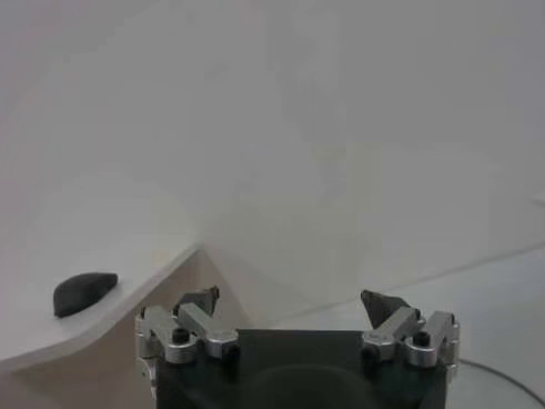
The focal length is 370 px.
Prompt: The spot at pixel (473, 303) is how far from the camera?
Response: 52.4cm

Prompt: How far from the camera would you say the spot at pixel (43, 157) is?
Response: 69.3cm

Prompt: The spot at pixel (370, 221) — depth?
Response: 63.5cm

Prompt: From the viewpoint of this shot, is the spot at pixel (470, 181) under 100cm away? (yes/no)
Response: yes

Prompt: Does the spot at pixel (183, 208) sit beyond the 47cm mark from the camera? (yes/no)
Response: yes

